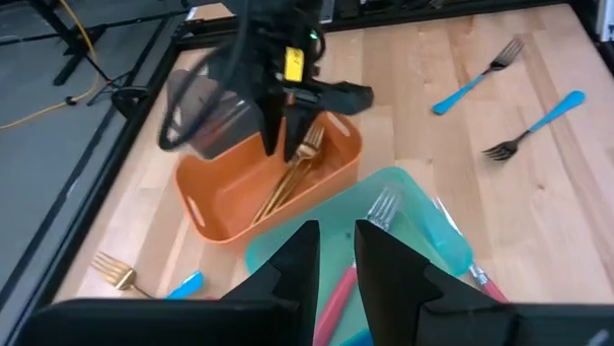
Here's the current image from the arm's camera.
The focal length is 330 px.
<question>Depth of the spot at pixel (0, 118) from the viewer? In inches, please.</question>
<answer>92.9 in.</answer>
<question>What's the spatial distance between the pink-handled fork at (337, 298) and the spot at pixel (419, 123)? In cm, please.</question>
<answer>26.4 cm.</answer>
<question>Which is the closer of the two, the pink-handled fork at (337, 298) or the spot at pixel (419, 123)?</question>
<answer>The pink-handled fork at (337, 298).</answer>
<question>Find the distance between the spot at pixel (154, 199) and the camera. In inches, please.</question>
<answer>18.8 in.</answer>
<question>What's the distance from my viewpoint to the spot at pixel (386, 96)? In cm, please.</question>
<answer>49.6 cm.</answer>
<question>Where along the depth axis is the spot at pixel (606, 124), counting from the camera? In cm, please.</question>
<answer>39.7 cm.</answer>
